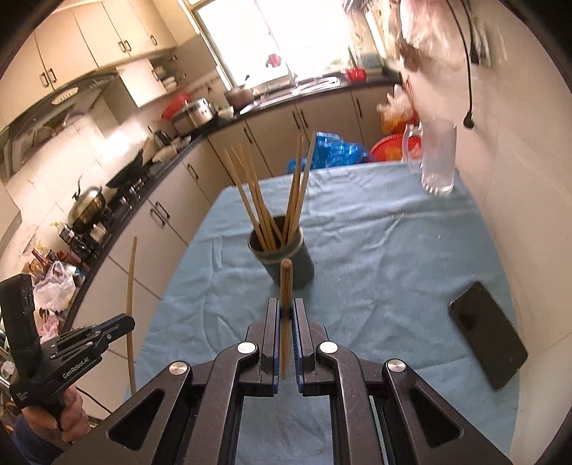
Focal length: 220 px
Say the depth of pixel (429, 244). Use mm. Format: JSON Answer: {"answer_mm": 319}
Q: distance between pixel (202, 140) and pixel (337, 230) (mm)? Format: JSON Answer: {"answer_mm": 1445}
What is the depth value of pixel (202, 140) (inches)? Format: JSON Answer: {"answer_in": 56.1}
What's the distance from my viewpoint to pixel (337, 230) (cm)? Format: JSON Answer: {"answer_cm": 41.7}
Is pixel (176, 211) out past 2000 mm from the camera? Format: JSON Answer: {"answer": false}
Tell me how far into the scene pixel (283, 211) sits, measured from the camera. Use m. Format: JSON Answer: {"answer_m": 0.514}
